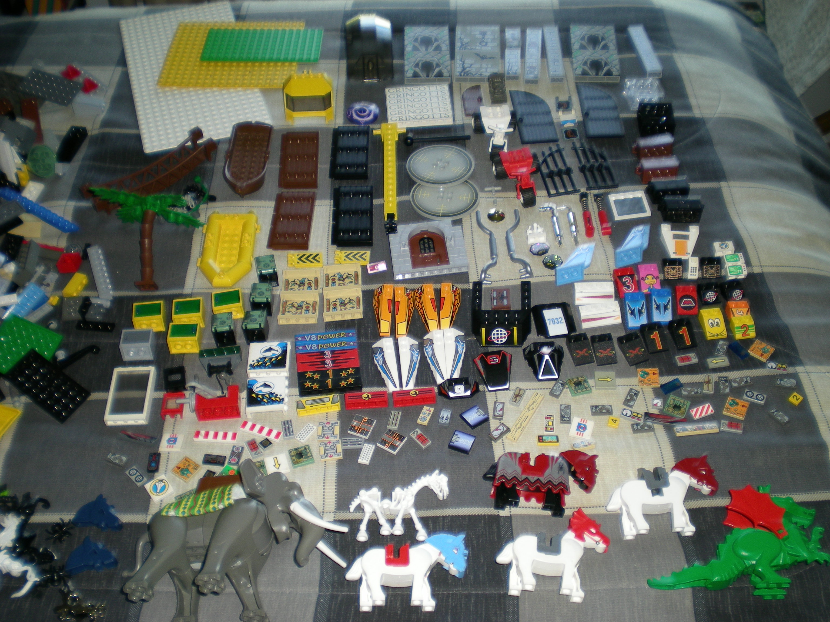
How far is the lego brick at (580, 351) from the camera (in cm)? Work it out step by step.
Edges: (575, 333), (584, 364)
True size ≈ 2.6 cm
Size in pixels = √((584 − 575)² + (364 − 333)²) = 32 px
Focal length ≈ 910 px
Depth = focal length × true size / size in pixels = 910 × 2.6 / 32 = 73.9 cm
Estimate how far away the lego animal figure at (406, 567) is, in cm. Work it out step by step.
Edges: (345, 577), (468, 552)
True size ≈ 8.2 cm
Size in pixels = √((468 − 345)² + (577 − 552)²) = 126 px
Depth = focal length × true size / size in pixels = 910 × 8.2 / 126 = 59.2 cm
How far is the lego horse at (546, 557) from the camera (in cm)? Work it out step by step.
Edges: (500, 550), (606, 550)
True size ≈ 7.1 cm
Size in pixels = 606 − 500 = 106 px
Depth = focal length × true size / size in pixels = 910 × 7.1 / 106 = 61.0 cm
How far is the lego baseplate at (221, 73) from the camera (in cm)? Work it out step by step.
Edges: (163, 64), (297, 64)
True size ≈ 14.8 cm
Size in pixels = 297 − 163 = 134 px
Depth = focal length × true size / size in pixels = 910 × 14.8 / 134 = 100.5 cm
